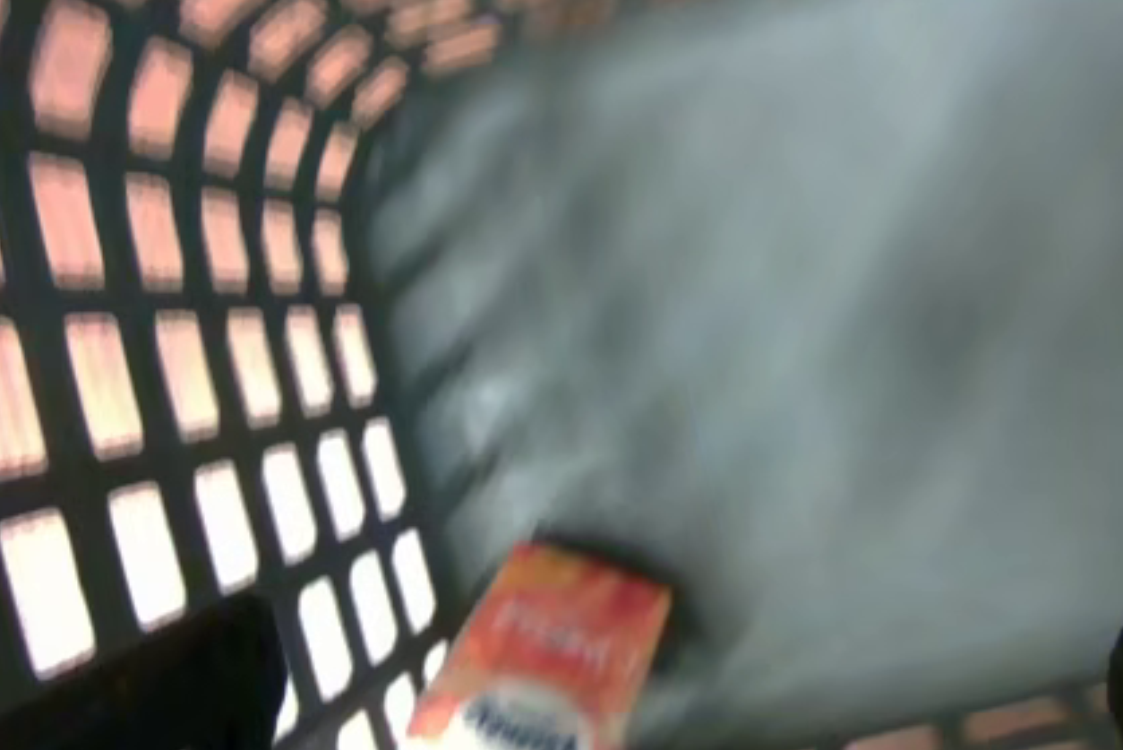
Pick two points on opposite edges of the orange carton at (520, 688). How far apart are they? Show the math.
Physical span ~ 4.9 cm
Edge pixels: (447, 664), (623, 722)
Apparent span = sqrt((623 - 447)**2 + (722 - 664)**2) = 185 px
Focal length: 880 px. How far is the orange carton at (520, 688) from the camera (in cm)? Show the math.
Distance from the camera = focal length * physical span / apparent span = 880 * 4.9 / 185 = 23.3 cm
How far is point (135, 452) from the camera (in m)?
0.179
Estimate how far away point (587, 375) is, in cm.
28.4
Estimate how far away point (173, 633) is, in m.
0.083
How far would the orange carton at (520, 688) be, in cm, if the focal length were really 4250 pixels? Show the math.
Distance from the camera = focal length * physical span / apparent span = 4250 * 4.9 / 185 = 112.6 cm
